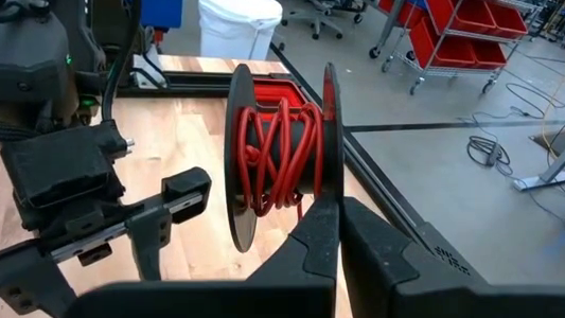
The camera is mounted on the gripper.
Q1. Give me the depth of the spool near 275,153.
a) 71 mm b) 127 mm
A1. b

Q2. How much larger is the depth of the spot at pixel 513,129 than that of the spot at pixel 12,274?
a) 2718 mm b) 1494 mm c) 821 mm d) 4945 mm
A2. a

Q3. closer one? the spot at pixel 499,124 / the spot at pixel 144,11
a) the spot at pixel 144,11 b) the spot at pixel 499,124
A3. a

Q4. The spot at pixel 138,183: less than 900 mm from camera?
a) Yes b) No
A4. a

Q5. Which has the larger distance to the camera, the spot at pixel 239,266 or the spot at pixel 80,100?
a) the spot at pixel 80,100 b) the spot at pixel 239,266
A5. b

